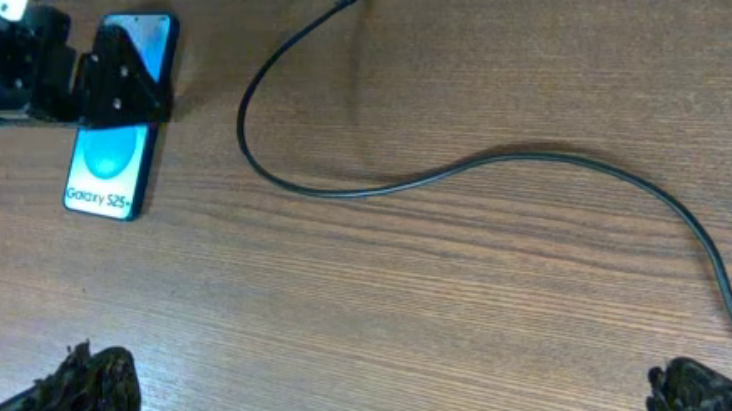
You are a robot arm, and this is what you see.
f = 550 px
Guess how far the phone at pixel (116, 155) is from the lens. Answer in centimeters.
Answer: Maybe 42.0 cm.
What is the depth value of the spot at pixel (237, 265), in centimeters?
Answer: Approximately 37.4 cm.
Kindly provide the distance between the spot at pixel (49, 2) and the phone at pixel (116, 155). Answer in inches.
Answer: 7.1 in
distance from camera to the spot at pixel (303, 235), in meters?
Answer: Approximately 0.356 m.
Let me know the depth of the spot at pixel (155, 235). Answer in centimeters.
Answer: 40.6 cm or so.
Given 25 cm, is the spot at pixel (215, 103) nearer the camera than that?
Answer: no
